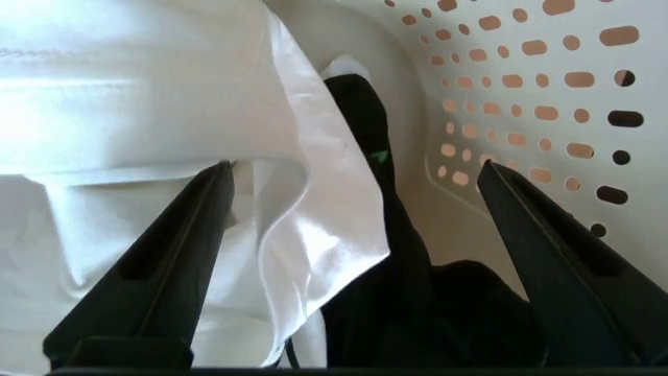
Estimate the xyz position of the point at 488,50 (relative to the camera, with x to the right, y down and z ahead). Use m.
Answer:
(0.166, -0.146, 0.358)

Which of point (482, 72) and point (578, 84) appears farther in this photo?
point (482, 72)

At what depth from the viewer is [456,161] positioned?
444mm

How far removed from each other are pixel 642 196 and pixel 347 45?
1.154ft

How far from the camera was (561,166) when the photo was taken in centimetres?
33.6

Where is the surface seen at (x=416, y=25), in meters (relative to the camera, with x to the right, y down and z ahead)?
(0.102, -0.196, 0.408)

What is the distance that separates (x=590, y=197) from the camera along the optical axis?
0.31 meters

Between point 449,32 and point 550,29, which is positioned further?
point 449,32

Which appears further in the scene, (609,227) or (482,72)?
(482,72)

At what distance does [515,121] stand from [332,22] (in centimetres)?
24.8

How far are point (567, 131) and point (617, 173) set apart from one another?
0.06 m

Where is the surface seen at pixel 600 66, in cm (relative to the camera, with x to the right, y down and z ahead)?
(22.1, -10.0, 27.8)

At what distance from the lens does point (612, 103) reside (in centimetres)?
28.6

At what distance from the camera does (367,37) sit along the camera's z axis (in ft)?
1.46

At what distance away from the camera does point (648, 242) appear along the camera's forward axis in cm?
27.7

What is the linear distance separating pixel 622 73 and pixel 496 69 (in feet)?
0.38

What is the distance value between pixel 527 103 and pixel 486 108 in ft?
0.17

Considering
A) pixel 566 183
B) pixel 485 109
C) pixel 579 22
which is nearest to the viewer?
pixel 579 22

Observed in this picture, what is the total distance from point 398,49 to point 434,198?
0.674 ft

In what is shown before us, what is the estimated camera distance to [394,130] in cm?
49.6

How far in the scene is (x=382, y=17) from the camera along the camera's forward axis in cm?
41.7

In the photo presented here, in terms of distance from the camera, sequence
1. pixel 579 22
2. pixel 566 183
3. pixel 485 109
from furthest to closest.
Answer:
1. pixel 485 109
2. pixel 566 183
3. pixel 579 22

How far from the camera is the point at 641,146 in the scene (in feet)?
0.92
